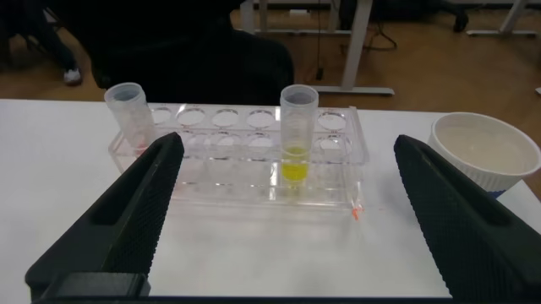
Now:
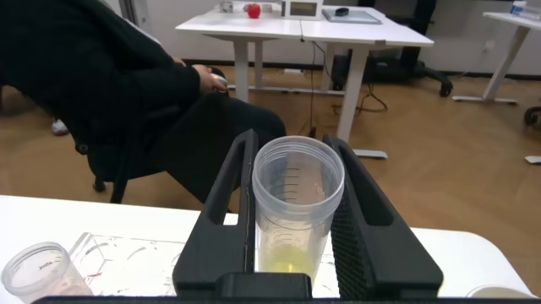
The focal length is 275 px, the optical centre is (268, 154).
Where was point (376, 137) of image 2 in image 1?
[384, 75]
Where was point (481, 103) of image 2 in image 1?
[497, 37]
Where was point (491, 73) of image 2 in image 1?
[511, 4]
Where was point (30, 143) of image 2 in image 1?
[46, 94]
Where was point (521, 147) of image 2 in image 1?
[534, 79]
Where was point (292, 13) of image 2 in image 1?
out of view
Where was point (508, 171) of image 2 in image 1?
[516, 103]
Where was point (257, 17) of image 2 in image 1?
out of view
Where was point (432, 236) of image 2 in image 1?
[422, 115]
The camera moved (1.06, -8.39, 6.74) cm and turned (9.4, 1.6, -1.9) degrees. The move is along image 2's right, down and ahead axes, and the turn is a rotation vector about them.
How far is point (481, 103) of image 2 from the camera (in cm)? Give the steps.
Match in image 1: (497, 37)
Lens distortion: small
With the camera's turn undone = (497, 37) rotated by (-9.4, -1.6, 1.9) degrees = (476, 96)
Disparity in y = 96 − 103 = -7 px, too small to triangulate
Estimated depth ≈ 237.8 cm
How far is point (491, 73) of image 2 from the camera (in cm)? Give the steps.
Match in image 1: (511, 4)
Lens distortion: small
With the camera's turn undone = (511, 4) rotated by (-9.4, -1.6, 1.9) degrees = (486, 68)
Disparity in x = 486 − 491 = -5 px, too small to triangulate
Estimated depth ≈ 290.3 cm
